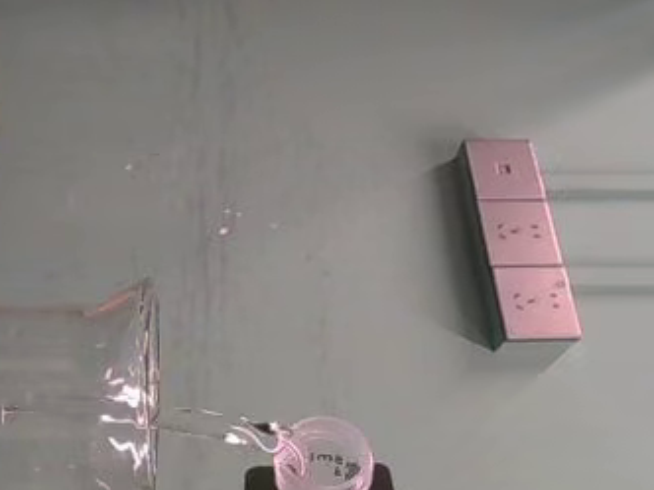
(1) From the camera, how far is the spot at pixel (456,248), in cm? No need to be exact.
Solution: 90 cm
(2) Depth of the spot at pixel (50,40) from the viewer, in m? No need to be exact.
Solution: 0.94 m
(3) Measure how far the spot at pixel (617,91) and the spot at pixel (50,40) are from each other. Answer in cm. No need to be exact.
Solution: 75 cm
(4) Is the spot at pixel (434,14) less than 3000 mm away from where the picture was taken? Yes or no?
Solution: yes
